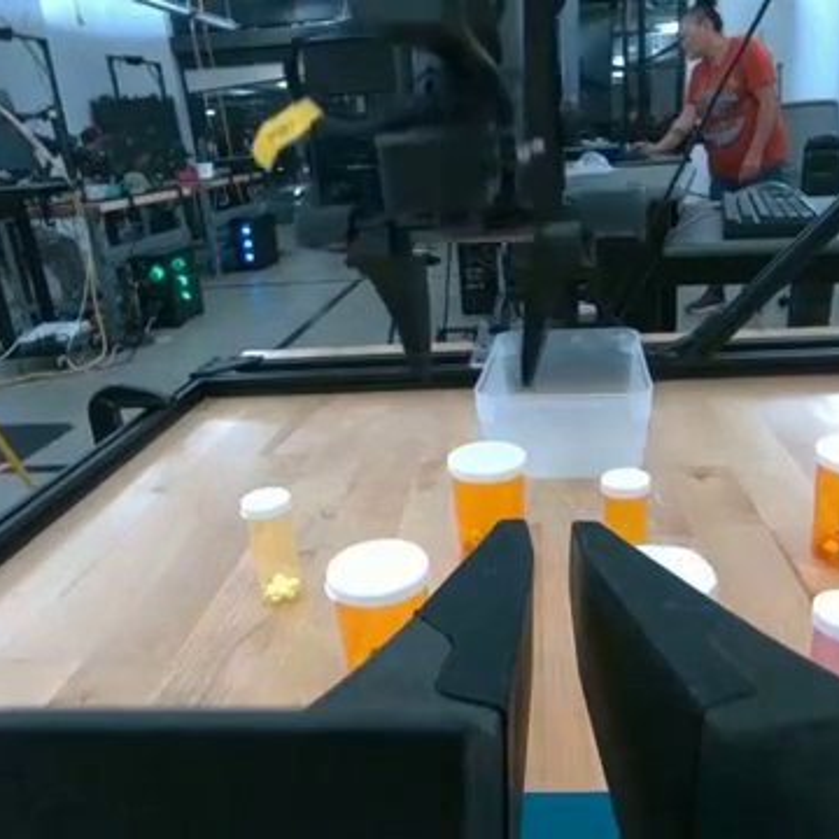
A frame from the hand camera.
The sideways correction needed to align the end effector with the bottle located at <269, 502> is 12.6 centimeters to the left.
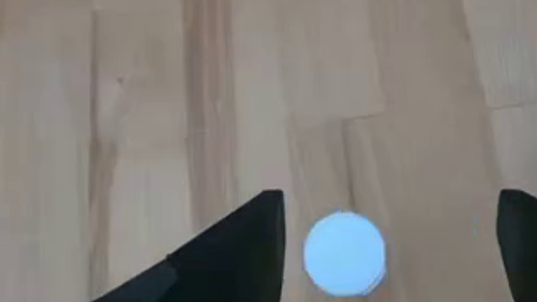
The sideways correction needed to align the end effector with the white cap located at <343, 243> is 1.1 centimeters to the left.
